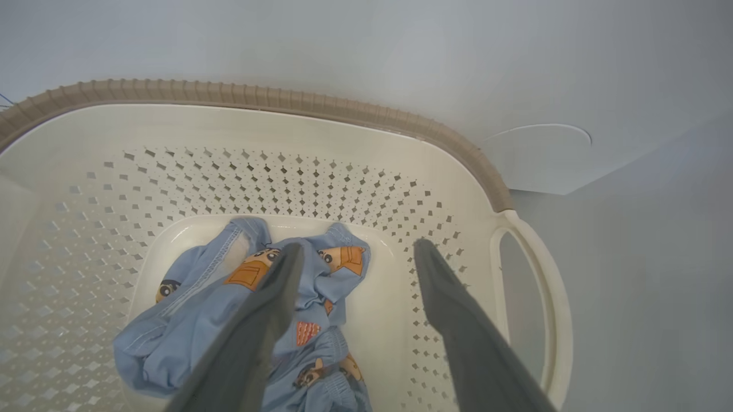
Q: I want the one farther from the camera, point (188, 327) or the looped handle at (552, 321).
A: point (188, 327)
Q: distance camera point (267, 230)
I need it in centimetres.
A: 26.2
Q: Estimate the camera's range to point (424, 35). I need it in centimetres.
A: 13.5
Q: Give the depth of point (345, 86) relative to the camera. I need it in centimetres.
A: 17.0
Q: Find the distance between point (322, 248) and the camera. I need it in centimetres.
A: 26.4
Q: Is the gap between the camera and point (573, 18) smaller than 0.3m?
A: Yes
